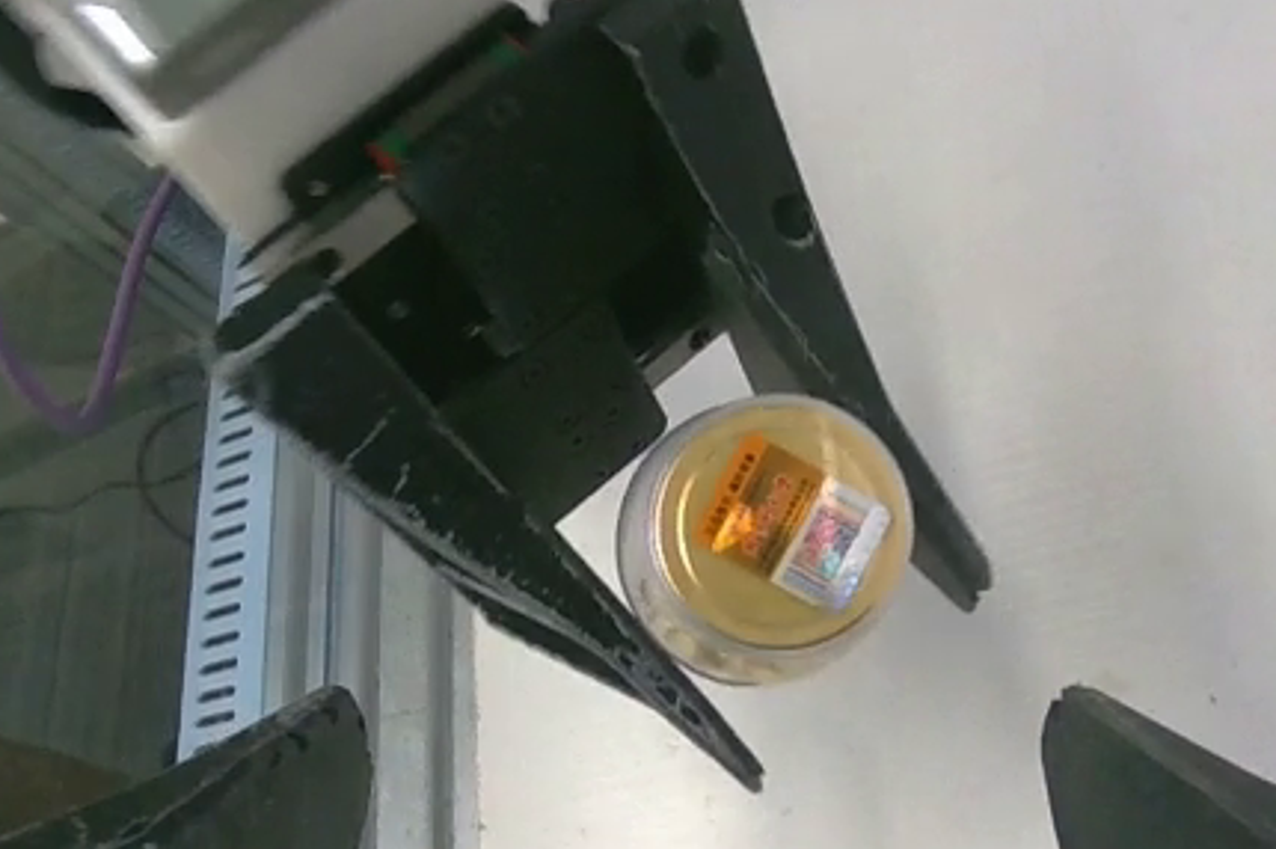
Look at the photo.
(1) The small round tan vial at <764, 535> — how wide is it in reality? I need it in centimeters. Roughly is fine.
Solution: 5 centimeters
